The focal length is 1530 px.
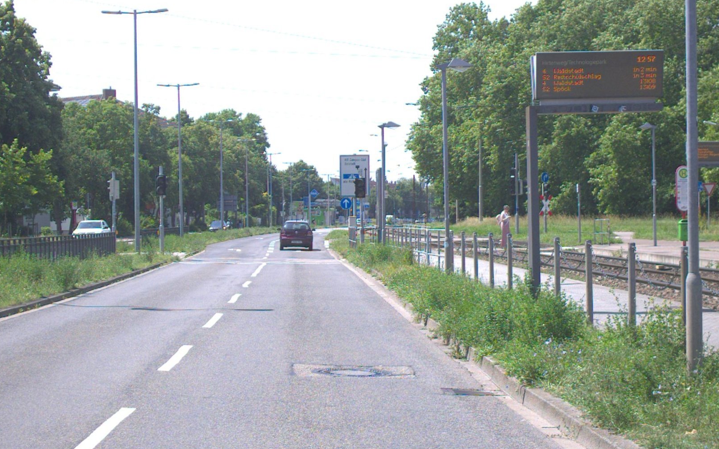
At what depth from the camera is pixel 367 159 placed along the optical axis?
254ft

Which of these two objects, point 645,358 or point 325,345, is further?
point 325,345

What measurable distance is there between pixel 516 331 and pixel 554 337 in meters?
1.32

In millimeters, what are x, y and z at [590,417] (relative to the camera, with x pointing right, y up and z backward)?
(1629, -1352, -10815)

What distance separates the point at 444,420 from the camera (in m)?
12.0

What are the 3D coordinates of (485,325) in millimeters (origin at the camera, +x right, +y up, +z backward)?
(1352, -1081, -16508)

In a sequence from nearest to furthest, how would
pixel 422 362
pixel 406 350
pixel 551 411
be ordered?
pixel 551 411 < pixel 422 362 < pixel 406 350

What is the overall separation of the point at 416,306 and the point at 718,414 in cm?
1595

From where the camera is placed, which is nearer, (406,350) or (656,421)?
(656,421)

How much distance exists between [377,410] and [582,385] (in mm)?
1700

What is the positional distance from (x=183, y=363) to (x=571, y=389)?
526 cm

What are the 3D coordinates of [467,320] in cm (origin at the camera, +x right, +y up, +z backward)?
(130, -115, -1846)

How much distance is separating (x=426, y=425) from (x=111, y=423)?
2394 millimetres

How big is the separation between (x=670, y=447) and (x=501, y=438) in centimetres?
197

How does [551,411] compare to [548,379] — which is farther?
[548,379]

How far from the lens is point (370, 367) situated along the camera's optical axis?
16.4 metres

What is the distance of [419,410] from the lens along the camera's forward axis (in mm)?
12796

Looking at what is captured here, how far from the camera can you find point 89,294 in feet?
96.7

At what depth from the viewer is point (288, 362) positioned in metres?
16.7

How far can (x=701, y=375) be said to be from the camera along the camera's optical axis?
35.9ft

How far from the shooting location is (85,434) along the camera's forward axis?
35.8ft

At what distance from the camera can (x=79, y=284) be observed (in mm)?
29265

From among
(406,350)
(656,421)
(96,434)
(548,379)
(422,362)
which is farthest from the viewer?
(406,350)
